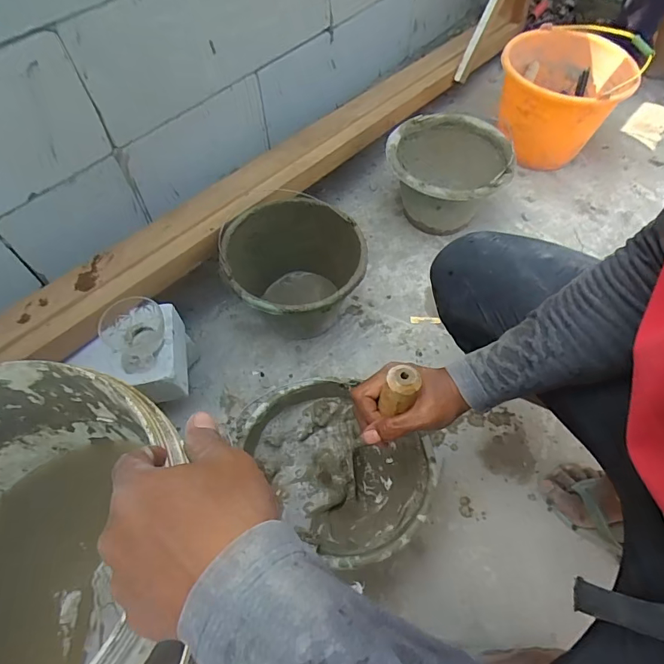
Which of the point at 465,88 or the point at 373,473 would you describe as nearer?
the point at 373,473

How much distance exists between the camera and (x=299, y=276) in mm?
932

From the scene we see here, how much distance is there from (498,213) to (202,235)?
68.2cm

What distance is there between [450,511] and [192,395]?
489 mm

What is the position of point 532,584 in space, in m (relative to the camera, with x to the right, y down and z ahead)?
(0.297, 0.374, 0.621)

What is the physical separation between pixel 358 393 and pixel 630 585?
27.4 centimetres

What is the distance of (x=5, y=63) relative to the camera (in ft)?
2.206

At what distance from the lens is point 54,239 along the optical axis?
859mm

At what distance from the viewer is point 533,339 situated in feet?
1.378

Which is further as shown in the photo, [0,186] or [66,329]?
[0,186]

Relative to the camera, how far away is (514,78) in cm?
97.9

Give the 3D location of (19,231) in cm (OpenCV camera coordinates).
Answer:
(-55.4, -17.8, 80.8)

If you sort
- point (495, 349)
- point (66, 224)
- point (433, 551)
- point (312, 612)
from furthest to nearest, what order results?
point (66, 224) → point (433, 551) → point (495, 349) → point (312, 612)

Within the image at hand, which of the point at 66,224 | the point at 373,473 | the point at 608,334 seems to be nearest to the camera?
the point at 608,334

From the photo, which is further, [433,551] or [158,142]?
[158,142]

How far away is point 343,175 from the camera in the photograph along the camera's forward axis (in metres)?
1.088

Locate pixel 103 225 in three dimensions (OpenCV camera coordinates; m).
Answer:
(-0.465, -0.217, 0.923)

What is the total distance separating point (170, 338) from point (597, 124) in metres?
1.036

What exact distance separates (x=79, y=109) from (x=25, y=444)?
1.927ft

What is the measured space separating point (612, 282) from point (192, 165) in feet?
2.946

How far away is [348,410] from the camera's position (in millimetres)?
639

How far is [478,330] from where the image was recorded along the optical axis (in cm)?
56.7

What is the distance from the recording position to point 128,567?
0.211 meters
